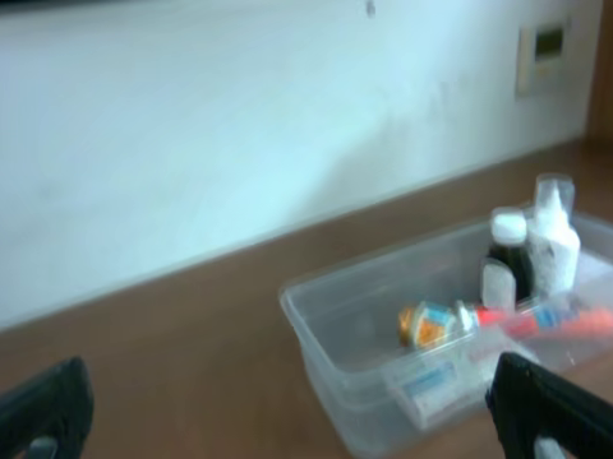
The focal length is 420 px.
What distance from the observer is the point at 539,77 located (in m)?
0.882

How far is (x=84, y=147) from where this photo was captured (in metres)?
0.549

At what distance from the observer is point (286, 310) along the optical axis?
1.204 feet

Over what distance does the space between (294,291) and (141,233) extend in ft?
1.131

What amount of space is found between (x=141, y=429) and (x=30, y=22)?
0.480m

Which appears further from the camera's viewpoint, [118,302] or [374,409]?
[118,302]

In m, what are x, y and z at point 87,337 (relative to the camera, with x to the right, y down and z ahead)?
(-0.286, 0.141, 0.530)

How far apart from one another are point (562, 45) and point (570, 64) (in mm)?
54

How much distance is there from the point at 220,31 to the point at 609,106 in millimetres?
894

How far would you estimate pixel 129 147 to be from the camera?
0.574 m

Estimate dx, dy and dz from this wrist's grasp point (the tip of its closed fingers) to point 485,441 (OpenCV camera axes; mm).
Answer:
(145, 134, 233)

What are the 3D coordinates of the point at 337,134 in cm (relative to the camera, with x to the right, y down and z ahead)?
(5.3, -16.4, 71.6)

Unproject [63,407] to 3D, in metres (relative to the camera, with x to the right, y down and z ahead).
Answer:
(-0.050, 0.036, 0.083)

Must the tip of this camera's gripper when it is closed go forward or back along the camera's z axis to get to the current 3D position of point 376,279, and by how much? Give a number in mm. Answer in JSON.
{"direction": "forward", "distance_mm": 315}

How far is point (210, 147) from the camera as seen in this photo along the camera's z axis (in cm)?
62.4

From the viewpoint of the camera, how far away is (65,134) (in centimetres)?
53.4

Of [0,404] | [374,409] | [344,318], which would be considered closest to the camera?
[0,404]

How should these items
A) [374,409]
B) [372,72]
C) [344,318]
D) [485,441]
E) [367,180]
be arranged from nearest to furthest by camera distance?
[374,409], [485,441], [344,318], [372,72], [367,180]

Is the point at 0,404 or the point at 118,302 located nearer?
the point at 0,404

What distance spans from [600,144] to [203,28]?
85.4cm

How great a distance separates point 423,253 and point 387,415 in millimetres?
171

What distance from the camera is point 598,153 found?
2.828 ft

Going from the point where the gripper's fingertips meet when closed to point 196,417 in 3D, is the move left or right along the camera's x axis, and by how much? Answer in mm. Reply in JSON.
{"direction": "left", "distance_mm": 102}

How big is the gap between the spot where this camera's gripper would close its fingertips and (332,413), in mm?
293

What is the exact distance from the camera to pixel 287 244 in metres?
0.692

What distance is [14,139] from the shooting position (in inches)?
20.11

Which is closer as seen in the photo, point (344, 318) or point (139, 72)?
point (344, 318)
